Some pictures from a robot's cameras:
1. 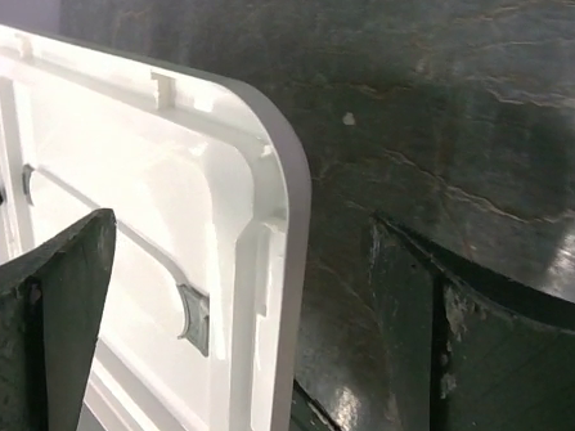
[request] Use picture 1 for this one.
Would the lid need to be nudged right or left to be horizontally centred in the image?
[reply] Right
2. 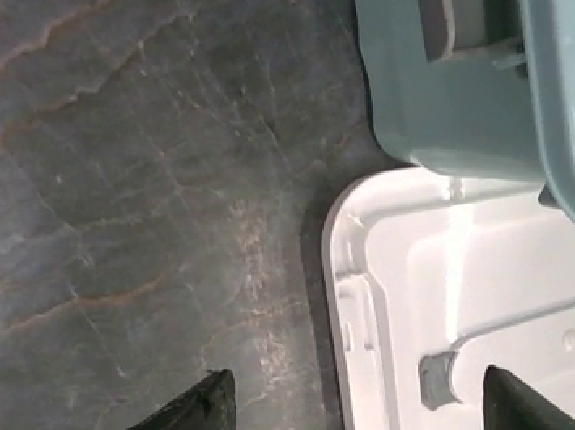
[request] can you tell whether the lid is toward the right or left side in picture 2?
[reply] Right
